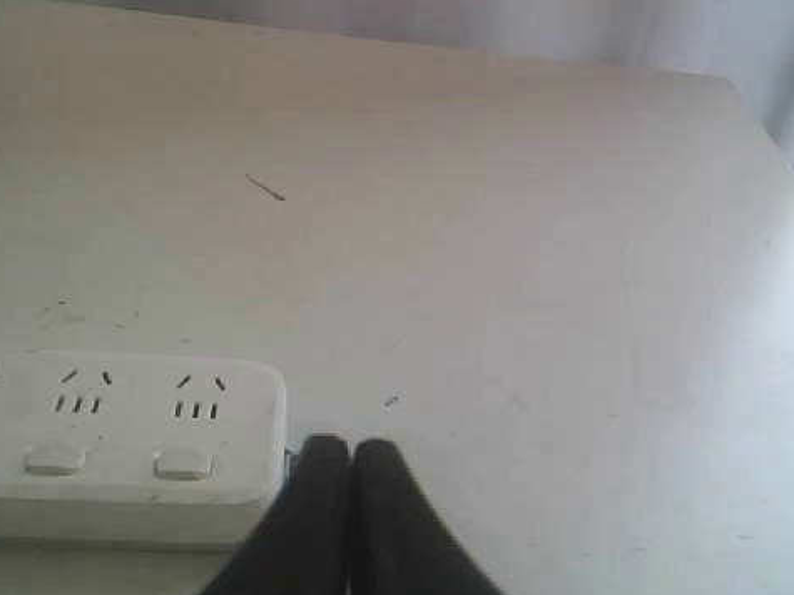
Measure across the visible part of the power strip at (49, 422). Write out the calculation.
True size ≈ 6.7 cm
Endpoints: (45, 539), (53, 351)
Size in the image = √((53 − 45)² + (539 − 351)²) = 188 px
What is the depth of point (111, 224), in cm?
46.0
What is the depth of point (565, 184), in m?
0.545
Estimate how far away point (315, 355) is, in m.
0.384
